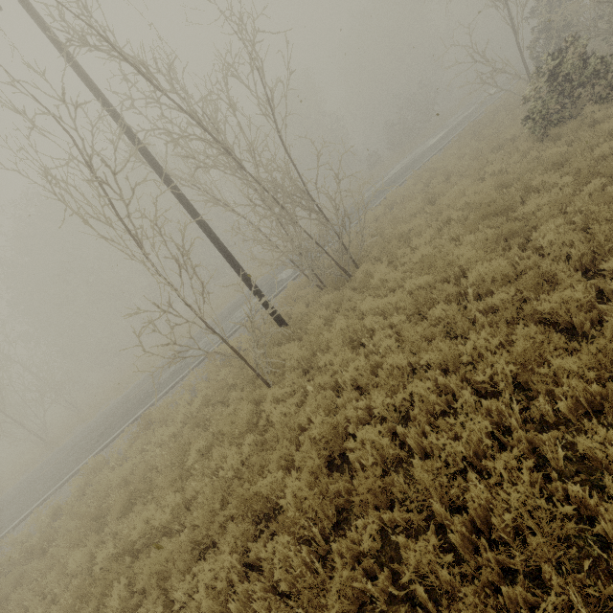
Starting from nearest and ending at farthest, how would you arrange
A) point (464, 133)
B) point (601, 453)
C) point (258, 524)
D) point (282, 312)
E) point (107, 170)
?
point (601, 453) → point (258, 524) → point (282, 312) → point (464, 133) → point (107, 170)

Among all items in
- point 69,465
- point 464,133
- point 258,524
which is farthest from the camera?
point 464,133

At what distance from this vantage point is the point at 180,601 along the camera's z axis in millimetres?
4898

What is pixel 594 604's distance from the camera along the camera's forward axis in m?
2.39

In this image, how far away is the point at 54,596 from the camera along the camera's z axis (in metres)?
6.85

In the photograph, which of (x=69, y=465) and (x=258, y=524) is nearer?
(x=258, y=524)

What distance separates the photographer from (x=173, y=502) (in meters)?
6.22

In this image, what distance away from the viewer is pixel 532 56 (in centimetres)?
1600

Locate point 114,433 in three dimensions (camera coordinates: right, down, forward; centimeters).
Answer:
(-848, 561, 1354)

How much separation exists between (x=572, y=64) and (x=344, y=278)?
984 cm

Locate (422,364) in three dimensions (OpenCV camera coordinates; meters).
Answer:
(2.22, 1.11, 5.85)

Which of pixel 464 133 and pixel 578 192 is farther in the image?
pixel 464 133

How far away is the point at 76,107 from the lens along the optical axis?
558cm

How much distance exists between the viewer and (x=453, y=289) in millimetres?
6438

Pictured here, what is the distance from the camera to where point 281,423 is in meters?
6.52

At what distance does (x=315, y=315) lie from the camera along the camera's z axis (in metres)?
9.71

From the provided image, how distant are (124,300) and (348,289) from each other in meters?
29.5

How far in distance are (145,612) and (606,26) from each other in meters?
26.0

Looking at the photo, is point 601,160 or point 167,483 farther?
point 601,160

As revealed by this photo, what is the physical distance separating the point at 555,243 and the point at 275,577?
737cm

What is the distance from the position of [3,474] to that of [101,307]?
1527 centimetres
